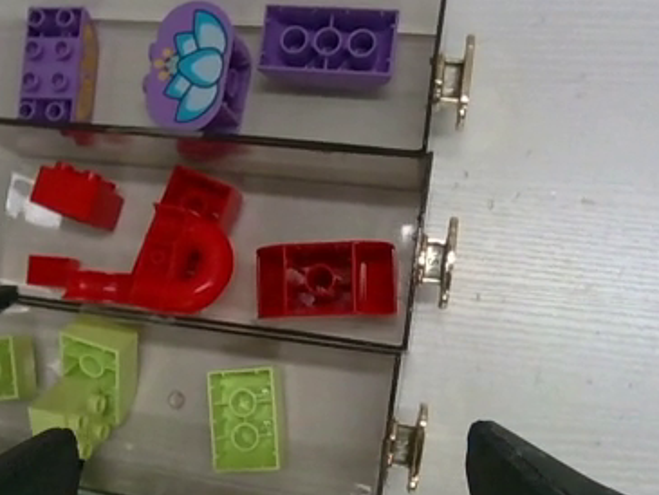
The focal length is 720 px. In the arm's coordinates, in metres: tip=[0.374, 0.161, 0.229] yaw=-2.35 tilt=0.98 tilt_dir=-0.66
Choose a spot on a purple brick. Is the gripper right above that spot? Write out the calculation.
Purple brick: pixel (315, 46)
Going straight down, the gripper lands at: (362, 427)
Error right in the image ≈ -0.014 m
Error up in the image ≈ 0.177 m
Image right, in the arm's axes = (cos(yaw), sin(yaw)) = (cos(-2.35), sin(-2.35)) = (-0.703, -0.711)
Image up, in the arm's axes = (-sin(yaw), cos(yaw)) = (0.711, -0.703)
Move = error right * image right + error up * image up = -0.014 * (-0.703, -0.711) + 0.177 * (0.711, -0.703) = (0.136, -0.114) m
Goal = tip + move = (0.374, 0.161) + (0.136, -0.114) = (0.510, 0.047) m
Distance to move = sqrt(0.136^2 + (-0.114)^2) = 0.177 m
Lined up (within 0.02 m)? 0.177 >= 0.02, so no
